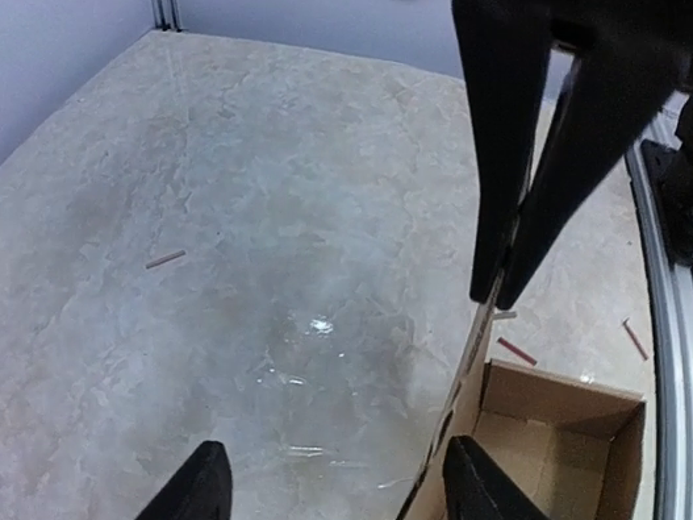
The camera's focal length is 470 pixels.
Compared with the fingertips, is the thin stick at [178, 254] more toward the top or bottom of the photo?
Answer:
top
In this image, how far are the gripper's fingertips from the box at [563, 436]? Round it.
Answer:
26 cm
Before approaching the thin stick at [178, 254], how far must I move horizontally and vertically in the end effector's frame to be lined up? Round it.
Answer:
left by 13 cm, then down by 10 cm
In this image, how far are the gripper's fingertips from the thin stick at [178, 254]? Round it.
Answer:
31 cm
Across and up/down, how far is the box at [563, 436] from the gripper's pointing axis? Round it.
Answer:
right by 16 cm, then down by 16 cm
